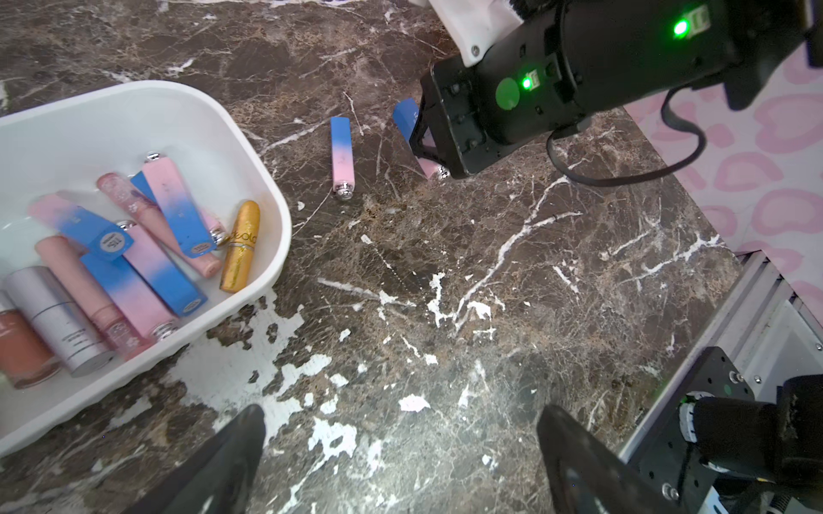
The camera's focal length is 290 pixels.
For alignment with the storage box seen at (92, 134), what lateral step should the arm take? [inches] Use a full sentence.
The arm's lateral step to align the jaws with the storage box seen at (92, 134) is 8.6 inches to the left.

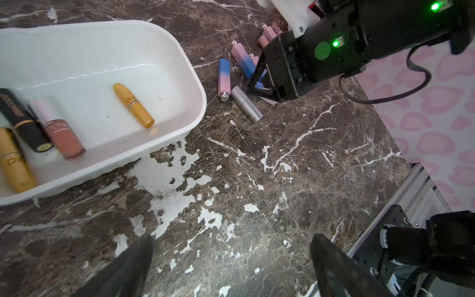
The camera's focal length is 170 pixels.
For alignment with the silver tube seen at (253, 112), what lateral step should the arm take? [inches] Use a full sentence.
The arm's lateral step to align the jaws with the silver tube seen at (253, 112) is 1.5 inches to the right.

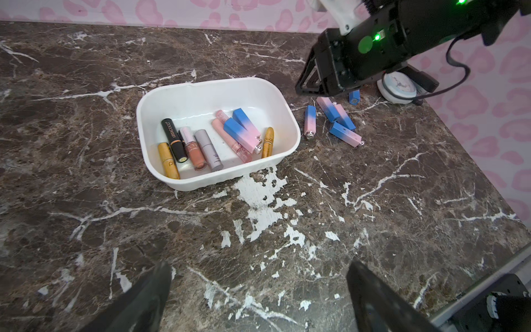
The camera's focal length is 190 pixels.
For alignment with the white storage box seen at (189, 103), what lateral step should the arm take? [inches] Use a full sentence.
The arm's lateral step to align the jaws with the white storage box seen at (189, 103) is 5.1 inches to the left.

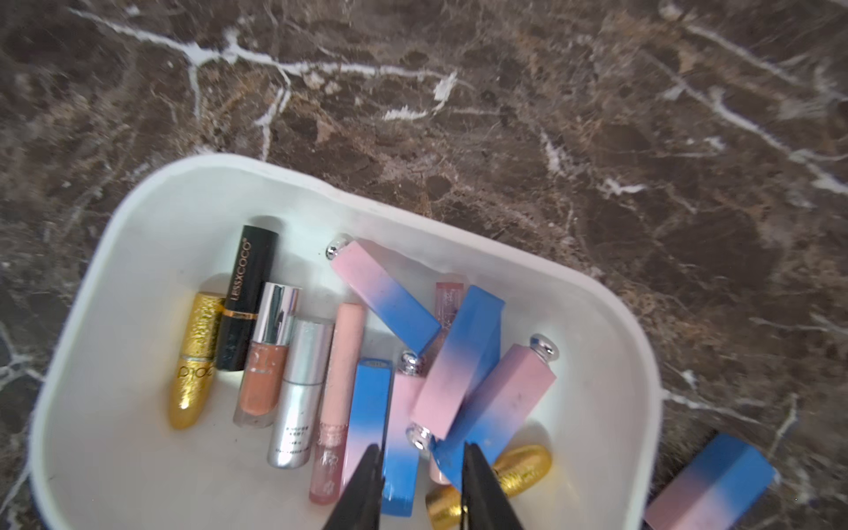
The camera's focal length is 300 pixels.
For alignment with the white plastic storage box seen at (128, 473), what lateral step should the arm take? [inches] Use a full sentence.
The arm's lateral step to align the jaws with the white plastic storage box seen at (128, 473) is 5.6 inches to the left.

